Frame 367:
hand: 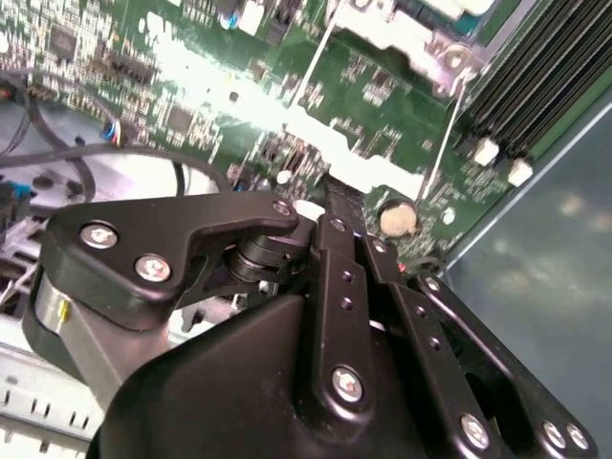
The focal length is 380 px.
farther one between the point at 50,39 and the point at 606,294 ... the point at 50,39
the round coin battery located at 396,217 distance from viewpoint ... 20.2 cm
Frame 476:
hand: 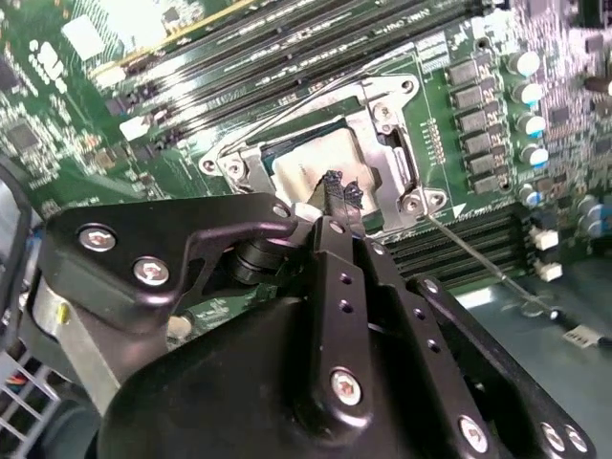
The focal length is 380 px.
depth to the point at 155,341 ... 7.1 cm
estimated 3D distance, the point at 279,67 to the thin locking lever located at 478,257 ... 13.4 cm
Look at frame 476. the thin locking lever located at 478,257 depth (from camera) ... 19.3 cm
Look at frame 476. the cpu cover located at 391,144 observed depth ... 16.9 cm
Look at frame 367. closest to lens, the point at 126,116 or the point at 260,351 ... the point at 260,351
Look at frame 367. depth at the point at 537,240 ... 16.8 cm
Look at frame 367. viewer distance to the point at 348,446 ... 6.1 cm
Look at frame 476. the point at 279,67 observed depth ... 15.3 cm
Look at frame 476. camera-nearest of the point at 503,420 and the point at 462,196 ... the point at 503,420
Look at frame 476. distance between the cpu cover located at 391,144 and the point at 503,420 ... 11.7 cm
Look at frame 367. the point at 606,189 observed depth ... 14.8 cm
